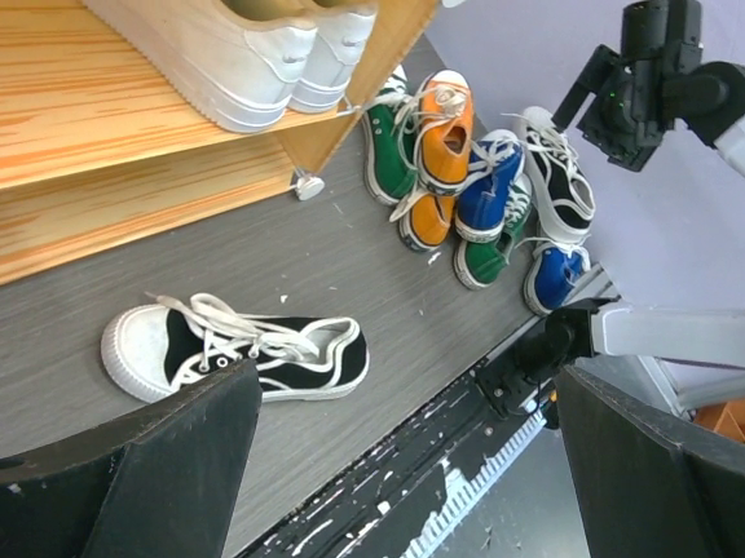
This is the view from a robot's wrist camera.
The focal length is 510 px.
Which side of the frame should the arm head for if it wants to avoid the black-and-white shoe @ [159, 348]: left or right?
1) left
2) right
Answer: 2) right
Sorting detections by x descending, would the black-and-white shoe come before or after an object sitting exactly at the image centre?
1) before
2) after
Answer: 2) after
